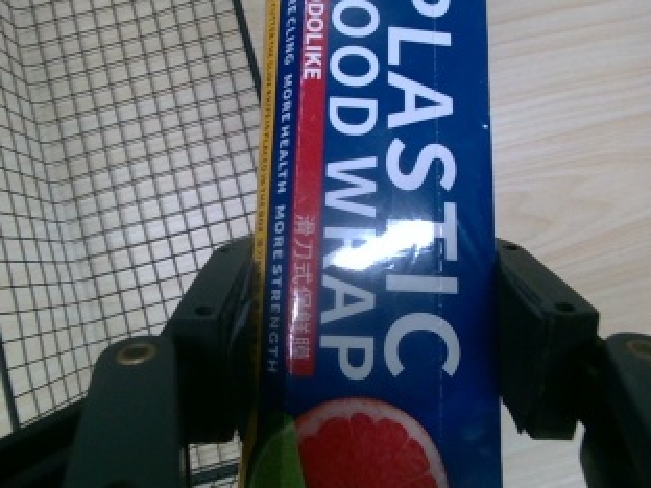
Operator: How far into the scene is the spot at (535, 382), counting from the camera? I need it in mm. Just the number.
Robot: 73
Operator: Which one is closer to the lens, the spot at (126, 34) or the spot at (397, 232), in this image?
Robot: spot at (397, 232)
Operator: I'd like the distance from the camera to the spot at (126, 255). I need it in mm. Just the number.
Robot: 281
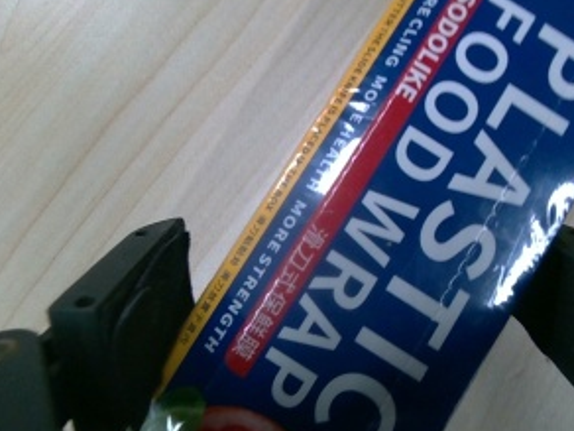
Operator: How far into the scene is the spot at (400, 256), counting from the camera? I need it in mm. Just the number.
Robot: 74
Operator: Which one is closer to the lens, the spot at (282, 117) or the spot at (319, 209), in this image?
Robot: spot at (319, 209)
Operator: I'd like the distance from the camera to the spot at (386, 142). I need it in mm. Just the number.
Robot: 75
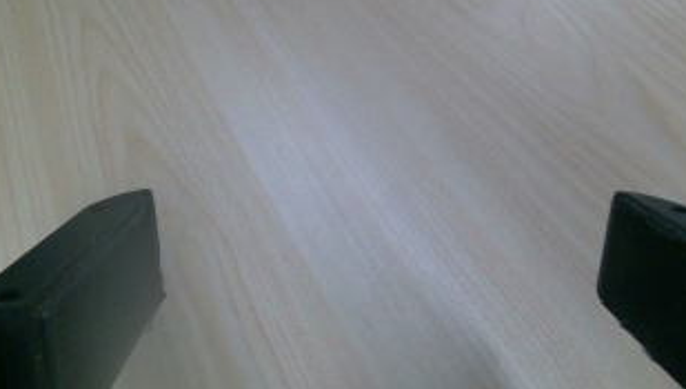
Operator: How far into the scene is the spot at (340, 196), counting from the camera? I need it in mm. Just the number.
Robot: 173
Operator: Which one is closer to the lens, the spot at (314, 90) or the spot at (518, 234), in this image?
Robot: spot at (518, 234)
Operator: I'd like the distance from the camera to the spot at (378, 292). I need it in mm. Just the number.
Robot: 156
